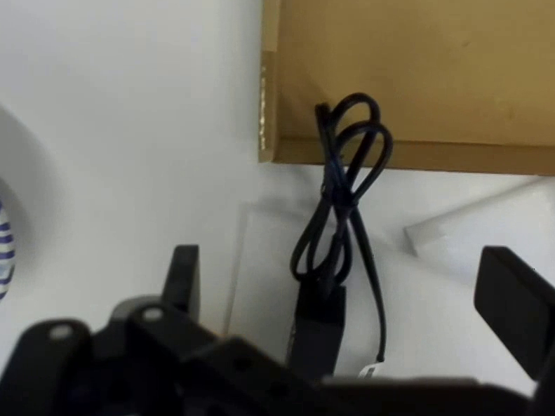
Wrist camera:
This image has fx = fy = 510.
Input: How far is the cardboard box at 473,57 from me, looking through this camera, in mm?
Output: 293 millimetres
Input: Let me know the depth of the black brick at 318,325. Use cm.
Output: 28.5 centimetres
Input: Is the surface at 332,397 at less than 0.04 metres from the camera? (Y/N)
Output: N
